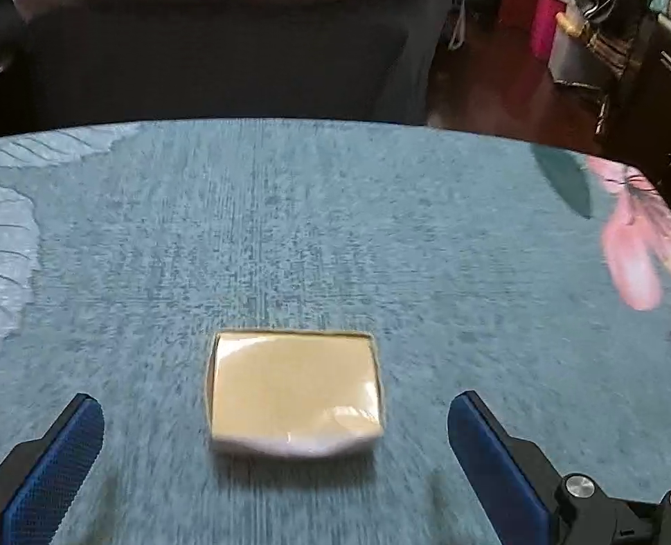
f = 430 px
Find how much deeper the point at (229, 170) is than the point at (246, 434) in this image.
9.5 centimeters
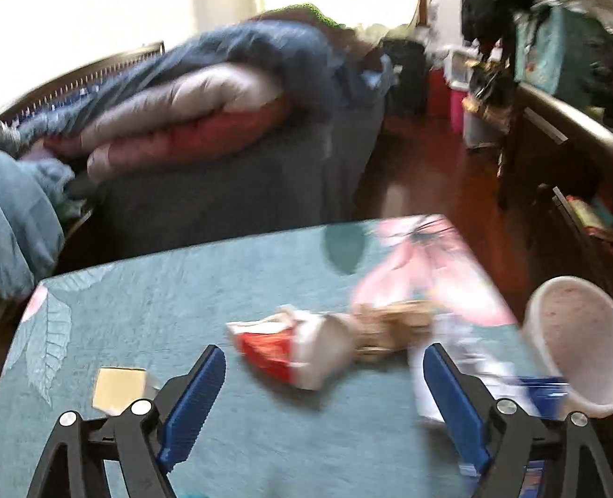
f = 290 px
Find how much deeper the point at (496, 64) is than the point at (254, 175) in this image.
61.4 centimeters
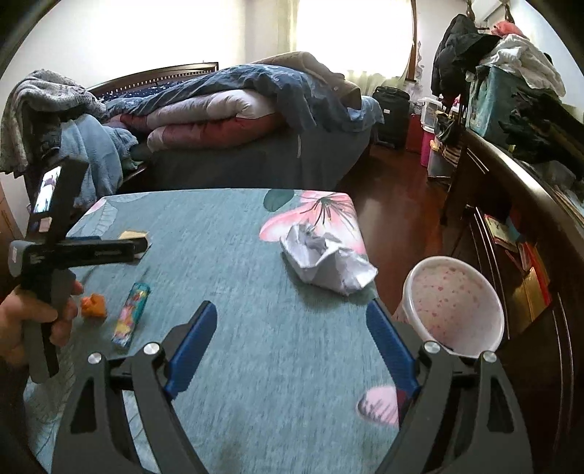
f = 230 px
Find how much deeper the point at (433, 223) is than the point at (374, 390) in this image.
106.7 centimeters
